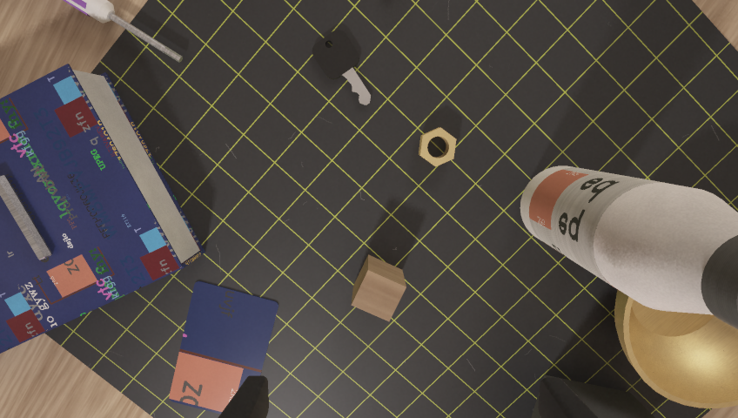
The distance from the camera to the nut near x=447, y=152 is 248 mm.
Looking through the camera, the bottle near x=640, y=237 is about 153 mm away.
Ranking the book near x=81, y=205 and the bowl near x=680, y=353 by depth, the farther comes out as the bowl.
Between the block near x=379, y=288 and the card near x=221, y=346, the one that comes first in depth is the block.
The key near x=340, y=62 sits 246 mm from the camera.
